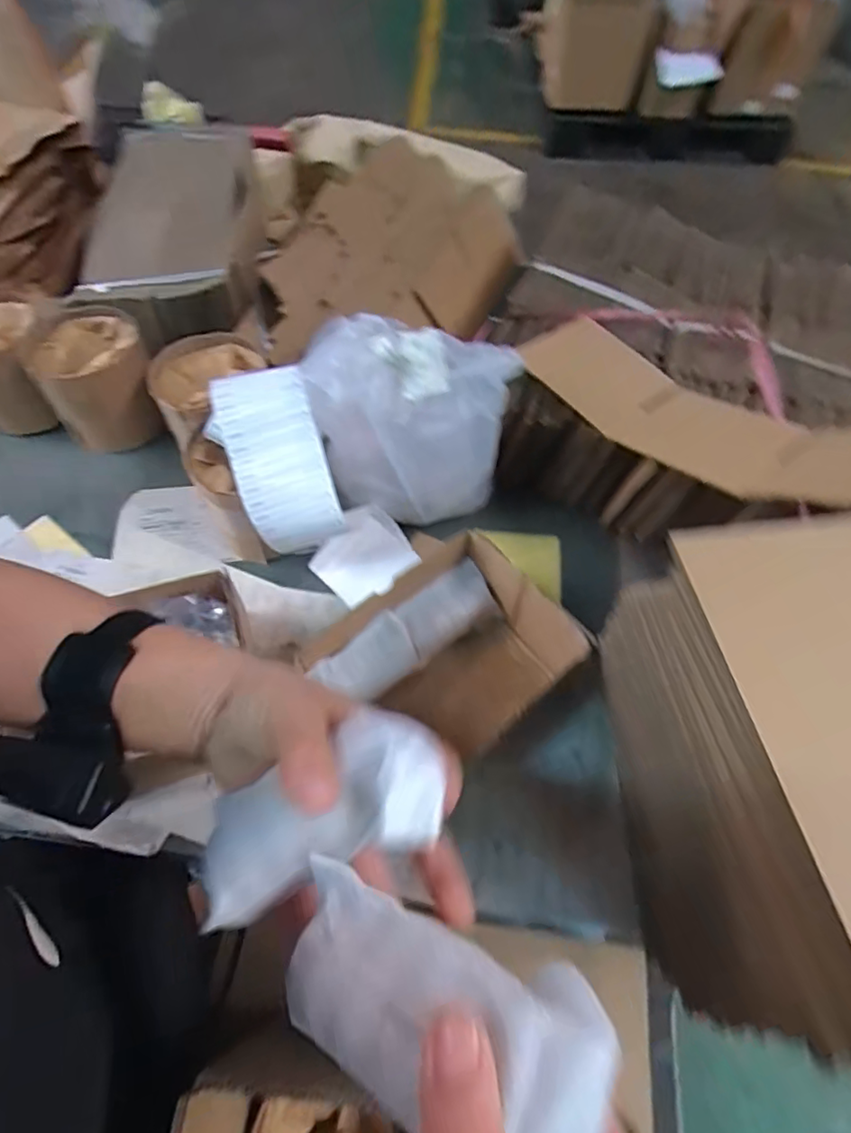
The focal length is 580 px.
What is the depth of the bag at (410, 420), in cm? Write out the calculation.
Opposite edges: (299, 369), (502, 421)
Real size ≈ 20.2 cm
Size in the image = √((502 - 299)² + (421 - 369)²) = 210 px
Depth = focal length × real size / size in the image = 580 × 20.2 / 210 = 55.8 cm
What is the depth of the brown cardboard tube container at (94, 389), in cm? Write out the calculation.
Opposite edges: (68, 310), (118, 453)
Real size ≈ 18.2 cm
Size in the image = √((118 - 68)² + (453 - 310)²) = 151 px
Depth = focal length × real size / size in the image = 580 × 18.2 / 151 = 69.9 cm
